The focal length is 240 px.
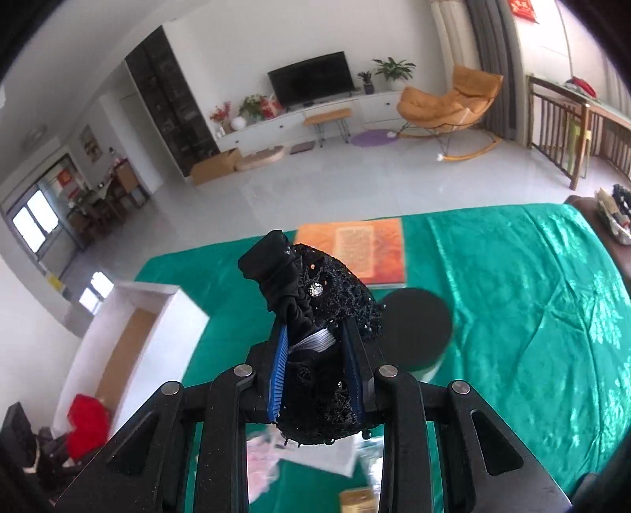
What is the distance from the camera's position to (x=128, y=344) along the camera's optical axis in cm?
44.6

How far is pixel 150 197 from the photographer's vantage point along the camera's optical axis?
337.2cm

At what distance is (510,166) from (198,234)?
8.556 ft

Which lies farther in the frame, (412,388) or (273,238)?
(273,238)

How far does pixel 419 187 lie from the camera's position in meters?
1.434

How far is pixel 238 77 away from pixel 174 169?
7.269 feet

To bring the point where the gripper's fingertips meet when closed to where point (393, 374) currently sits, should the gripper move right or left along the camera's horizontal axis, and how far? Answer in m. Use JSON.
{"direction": "right", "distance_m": 0.027}

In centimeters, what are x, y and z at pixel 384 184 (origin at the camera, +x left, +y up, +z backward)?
(-50.0, 53.0, -156.7)

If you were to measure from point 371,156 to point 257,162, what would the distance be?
3.968 feet

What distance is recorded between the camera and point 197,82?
2.073 meters

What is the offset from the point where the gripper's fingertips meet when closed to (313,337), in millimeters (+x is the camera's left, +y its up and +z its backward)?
(0, -2, 11)

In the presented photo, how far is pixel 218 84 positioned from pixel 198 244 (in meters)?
2.001

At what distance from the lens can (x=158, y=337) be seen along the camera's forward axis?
33.9cm

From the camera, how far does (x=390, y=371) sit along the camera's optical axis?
0.074 metres

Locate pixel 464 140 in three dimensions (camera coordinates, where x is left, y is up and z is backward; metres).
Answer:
(-1.368, 1.082, -1.659)

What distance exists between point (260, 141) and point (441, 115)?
6.603 feet

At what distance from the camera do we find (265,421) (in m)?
0.065

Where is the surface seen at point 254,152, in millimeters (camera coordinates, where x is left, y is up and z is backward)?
(691, 1300, -2656)

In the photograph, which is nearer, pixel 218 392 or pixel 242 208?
pixel 218 392

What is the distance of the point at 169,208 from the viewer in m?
2.613

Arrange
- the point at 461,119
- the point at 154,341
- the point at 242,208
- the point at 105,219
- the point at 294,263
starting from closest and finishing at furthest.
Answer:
1. the point at 294,263
2. the point at 154,341
3. the point at 461,119
4. the point at 242,208
5. the point at 105,219

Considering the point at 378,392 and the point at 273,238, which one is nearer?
the point at 378,392

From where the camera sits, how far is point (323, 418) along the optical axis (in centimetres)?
10.0

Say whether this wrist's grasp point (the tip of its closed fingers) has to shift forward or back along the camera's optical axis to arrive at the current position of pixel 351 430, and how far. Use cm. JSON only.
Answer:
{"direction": "back", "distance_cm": 3.0}

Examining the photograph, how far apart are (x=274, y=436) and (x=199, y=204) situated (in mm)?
2523

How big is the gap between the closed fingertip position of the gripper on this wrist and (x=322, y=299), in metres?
0.017

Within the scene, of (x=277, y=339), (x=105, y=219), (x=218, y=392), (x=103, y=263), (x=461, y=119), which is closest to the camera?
(x=218, y=392)
